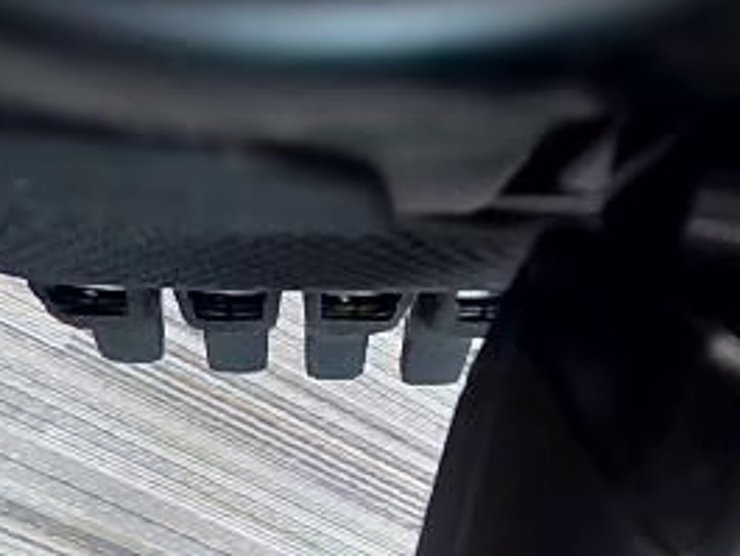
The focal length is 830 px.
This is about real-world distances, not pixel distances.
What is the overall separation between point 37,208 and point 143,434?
1.664 ft

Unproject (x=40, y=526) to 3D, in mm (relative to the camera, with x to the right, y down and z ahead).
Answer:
(-212, 158, 501)

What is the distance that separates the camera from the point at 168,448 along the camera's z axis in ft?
1.791

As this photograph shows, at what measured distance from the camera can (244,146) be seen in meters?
0.053

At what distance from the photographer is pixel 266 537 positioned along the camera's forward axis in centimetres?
55.6

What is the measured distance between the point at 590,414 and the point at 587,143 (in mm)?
17

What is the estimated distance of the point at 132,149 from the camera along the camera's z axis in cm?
5.4

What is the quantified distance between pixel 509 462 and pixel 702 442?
1.3cm

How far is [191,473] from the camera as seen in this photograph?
54.8cm

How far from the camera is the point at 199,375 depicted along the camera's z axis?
0.569m

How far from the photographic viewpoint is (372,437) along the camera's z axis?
0.608 meters

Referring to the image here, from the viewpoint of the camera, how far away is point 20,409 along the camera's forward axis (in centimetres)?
51.6

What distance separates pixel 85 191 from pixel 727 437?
4.5cm

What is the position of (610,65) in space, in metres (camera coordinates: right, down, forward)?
(0.013, -0.011, 0.050)

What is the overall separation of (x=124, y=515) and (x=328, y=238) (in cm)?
50.8

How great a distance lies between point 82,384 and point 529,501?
0.528 meters

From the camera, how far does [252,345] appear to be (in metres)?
0.158

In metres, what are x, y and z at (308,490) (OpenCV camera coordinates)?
(-0.044, 0.152, 0.578)
